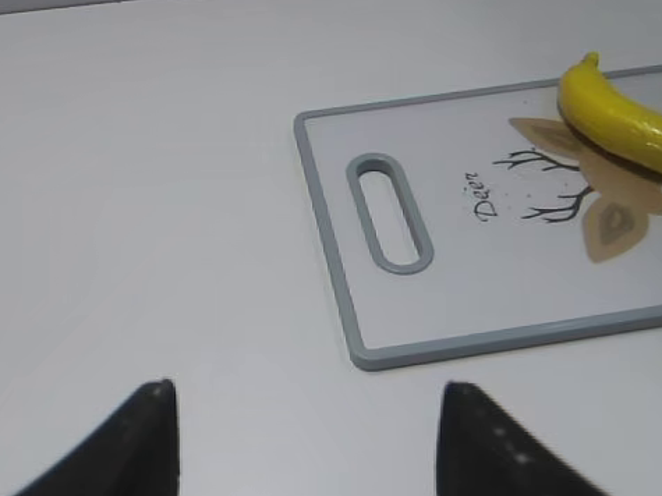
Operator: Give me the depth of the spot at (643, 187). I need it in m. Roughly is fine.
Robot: Around 0.46 m.
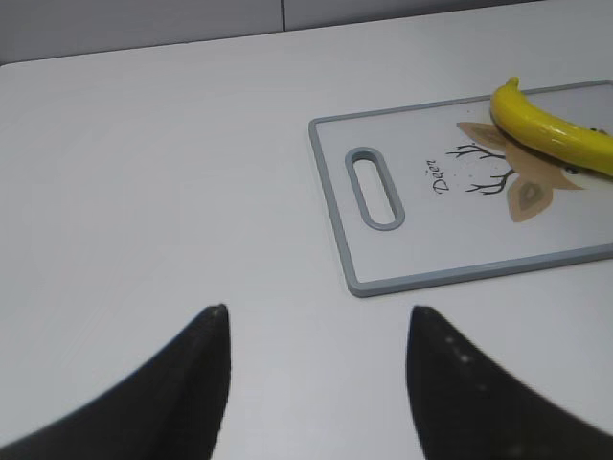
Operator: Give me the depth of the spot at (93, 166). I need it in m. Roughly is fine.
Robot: Around 0.48 m.
